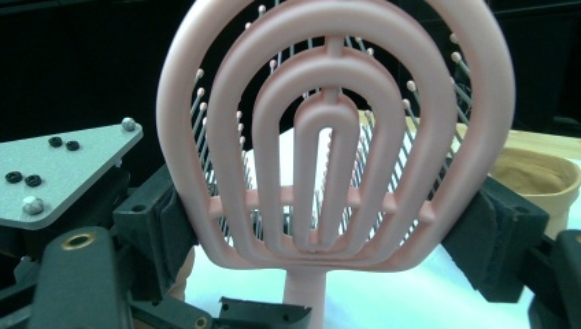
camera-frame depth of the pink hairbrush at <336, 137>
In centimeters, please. Around 6.6 cm.
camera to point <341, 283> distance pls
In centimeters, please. It's about 25.1 cm away.
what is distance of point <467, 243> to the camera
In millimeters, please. Roughly 76 mm.
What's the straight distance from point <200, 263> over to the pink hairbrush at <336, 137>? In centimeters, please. Estimated: 28.3 cm.
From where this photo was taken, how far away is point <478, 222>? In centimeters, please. Close to 7.1 cm.
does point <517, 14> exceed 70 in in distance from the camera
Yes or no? No
